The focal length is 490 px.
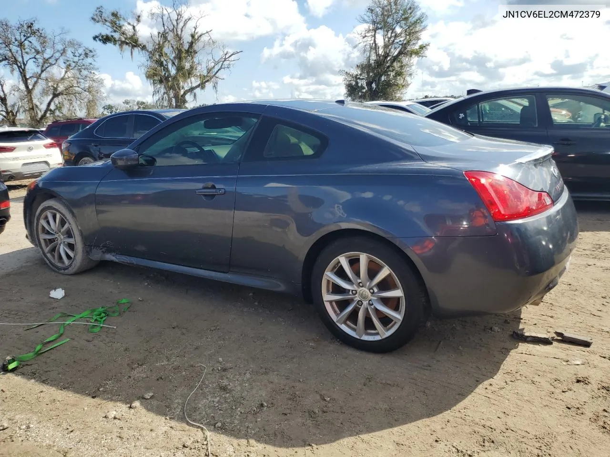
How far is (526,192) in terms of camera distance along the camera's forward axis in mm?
2666

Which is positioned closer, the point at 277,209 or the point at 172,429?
the point at 172,429

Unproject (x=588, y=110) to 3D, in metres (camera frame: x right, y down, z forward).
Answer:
(3.62, -1.51, 6.20)

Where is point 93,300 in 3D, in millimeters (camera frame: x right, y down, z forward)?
(-1748, 592, 4008)

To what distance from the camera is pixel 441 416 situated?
243 centimetres

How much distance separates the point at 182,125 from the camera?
3.87 m

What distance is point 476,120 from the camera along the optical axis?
21.8 ft

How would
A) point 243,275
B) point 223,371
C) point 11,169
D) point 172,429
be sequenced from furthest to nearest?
point 11,169, point 243,275, point 223,371, point 172,429

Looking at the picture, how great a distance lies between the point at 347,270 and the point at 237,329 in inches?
38.5

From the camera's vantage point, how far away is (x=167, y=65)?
114ft

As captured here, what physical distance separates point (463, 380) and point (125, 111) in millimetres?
8592

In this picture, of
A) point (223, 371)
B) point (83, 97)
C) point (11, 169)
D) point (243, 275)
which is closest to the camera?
point (223, 371)

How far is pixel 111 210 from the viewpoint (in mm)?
4109

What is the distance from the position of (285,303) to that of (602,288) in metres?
2.54

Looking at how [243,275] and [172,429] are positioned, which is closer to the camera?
[172,429]

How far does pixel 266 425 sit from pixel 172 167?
2.20m

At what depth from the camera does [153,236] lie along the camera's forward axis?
3871 mm

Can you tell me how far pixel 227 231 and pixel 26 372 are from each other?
4.96ft

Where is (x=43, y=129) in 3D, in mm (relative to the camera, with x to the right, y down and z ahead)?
(-8982, -3414, 16688)

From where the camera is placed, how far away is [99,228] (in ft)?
13.9

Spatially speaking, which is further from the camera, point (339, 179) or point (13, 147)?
point (13, 147)

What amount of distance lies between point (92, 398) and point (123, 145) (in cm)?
727

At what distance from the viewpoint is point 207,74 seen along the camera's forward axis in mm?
36094
